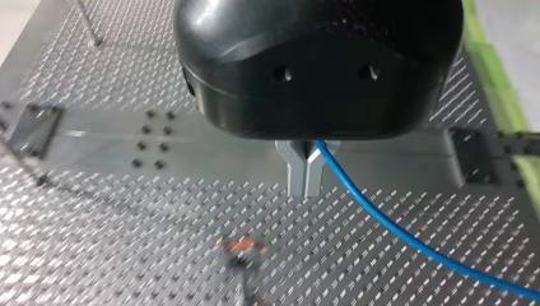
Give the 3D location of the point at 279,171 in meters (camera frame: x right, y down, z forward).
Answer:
(0.009, 0.014, 0.533)

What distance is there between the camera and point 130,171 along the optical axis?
0.522 m

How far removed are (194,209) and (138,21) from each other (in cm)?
40.5

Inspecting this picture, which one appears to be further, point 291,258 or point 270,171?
point 270,171

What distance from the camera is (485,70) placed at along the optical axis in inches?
26.51

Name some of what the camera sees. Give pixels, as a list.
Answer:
- cable [394,223]

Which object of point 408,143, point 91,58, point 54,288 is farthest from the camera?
point 91,58

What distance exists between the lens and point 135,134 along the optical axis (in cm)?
55.7

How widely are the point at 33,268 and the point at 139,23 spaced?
1.485 ft

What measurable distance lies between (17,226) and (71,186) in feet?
0.247

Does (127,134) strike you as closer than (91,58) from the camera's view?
Yes

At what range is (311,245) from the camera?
0.473 metres

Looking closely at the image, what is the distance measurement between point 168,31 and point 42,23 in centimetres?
22.3

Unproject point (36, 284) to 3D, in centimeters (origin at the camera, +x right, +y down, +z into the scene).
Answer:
(-26.4, 13.7, 43.2)

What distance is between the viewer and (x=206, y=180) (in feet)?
1.704

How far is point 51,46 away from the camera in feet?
2.145

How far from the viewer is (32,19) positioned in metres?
0.691

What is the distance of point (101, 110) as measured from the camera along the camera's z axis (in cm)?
58.0
